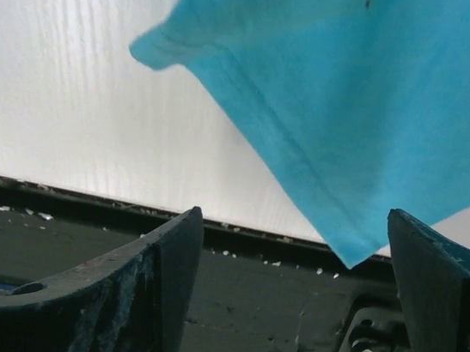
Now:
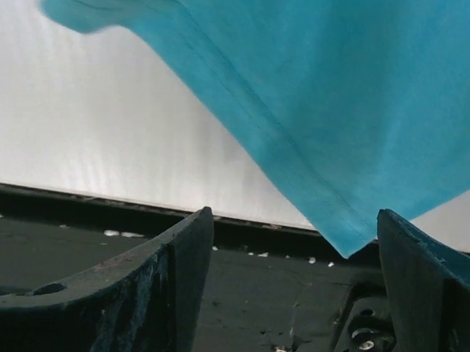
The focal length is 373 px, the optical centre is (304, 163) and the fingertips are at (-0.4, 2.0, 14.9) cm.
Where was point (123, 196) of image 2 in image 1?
[145, 201]
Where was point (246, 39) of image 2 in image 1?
[277, 79]
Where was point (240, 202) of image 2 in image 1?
[258, 214]
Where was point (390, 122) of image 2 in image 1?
[391, 150]
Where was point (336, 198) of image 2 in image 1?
[343, 213]
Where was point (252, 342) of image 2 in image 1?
[260, 347]
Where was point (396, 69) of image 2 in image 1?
[396, 107]
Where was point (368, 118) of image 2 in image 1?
[372, 146]
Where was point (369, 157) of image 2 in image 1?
[372, 179]
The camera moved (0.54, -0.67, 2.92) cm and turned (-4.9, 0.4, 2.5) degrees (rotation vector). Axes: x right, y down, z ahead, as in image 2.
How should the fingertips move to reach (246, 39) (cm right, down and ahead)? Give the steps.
In image 1: (277, 79)
Lens distortion: small
Without the rotation = (277, 79) rotated by (4.9, -0.4, -2.5) degrees = (269, 46)
Shift in x = 269 − 246 = 23 px
Pixels from centre = 269 − 304 = -35 px
Depth = (focal length × move right − pixels from centre × move ahead) ÷ shift = (373 × 0.54 − (-35) × 2.92) ÷ 23 = (201.42 − (-102.2)) ÷ 23 = 303.62 ÷ 23 = 13.2 cm
Right of the camera = (x − centre x) × depth ÷ focal length = (246 − 304) × 13.2 ÷ 373 = -2.1 cm
Down from the camera = (y − centre y) × depth ÷ focal length = (39 − 163) × 13.2 ÷ 373 = -4.4 cm
Offset = (right, down, depth) − fingertips = (-2.1, -4.4, 13.2) − (-0.4, 2.0, 14.9) = (-1.7, -6.4, -1.7) cm
Between the fingers? no
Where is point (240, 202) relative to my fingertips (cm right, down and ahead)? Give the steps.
In image 1: (258, 214)
Lens distortion: small
Without the rotation = (258, 214) rotated by (4.9, -0.4, -2.5) degrees = (257, 184)
Shift in y = 184 − 202 = -18 px
Pixels from centre = 184 − 163 = 21 px
Depth = (focal length × move down − pixels from centre × move ahead) ÷ shift = (373 × (-0.67) − 21 × 2.92) ÷ (-18) = (-249.91 − 61.32) ÷ (-18) = -311.23 ÷ (-18) = 17.3 cm
Right of the camera = (x − centre x) × depth ÷ focal length = (240 − 304) × 17.3 ÷ 373 = -3.0 cm
Down from the camera = (y − centre y) × depth ÷ focal length = (202 − 163) × 17.3 ÷ 373 = 1.8 cm
Offset = (right, down, depth) − fingertips = (-3.0, 1.8, 17.3) − (-0.4, 2.0, 14.9) = (-2.6, -0.2, 2.4) cm
Between the fingers? no
